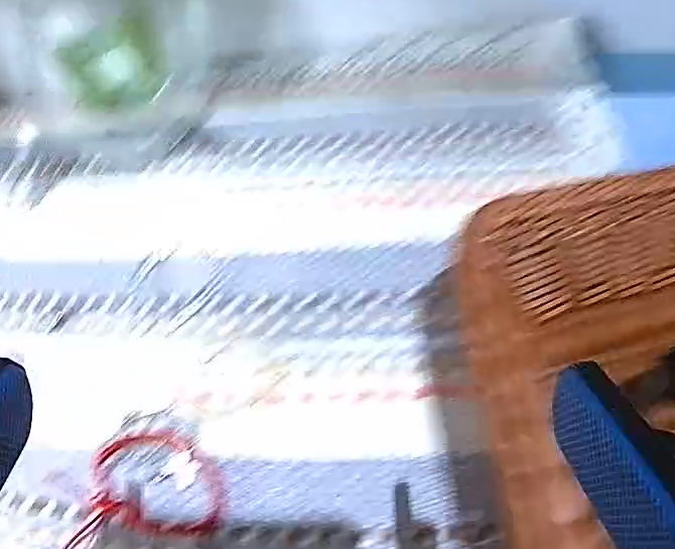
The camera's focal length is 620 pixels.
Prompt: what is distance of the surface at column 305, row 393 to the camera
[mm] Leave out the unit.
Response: 295

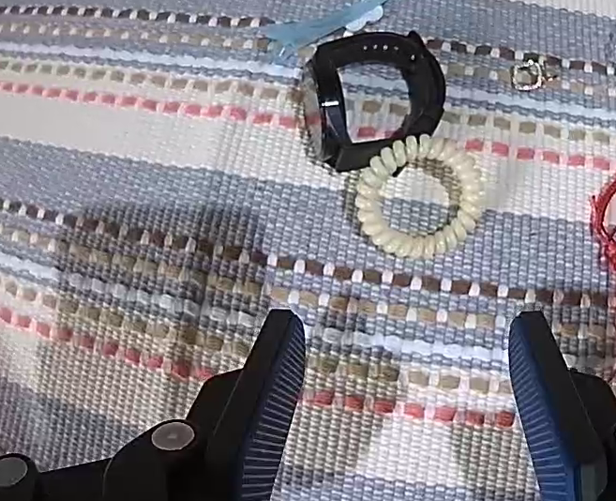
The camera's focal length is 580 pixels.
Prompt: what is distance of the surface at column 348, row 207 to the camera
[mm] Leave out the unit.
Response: 260

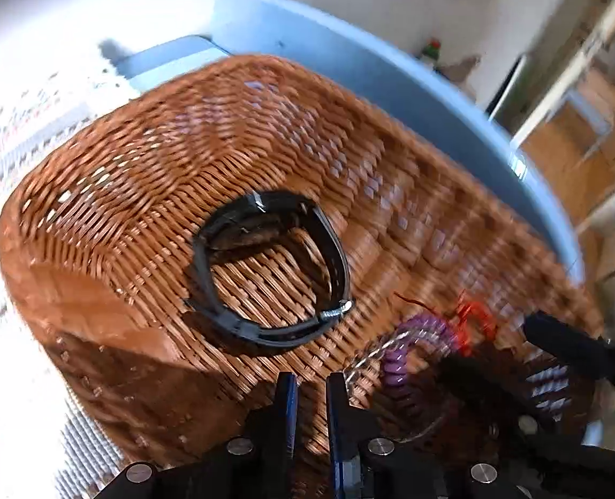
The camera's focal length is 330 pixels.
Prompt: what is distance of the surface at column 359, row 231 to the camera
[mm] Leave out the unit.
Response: 188

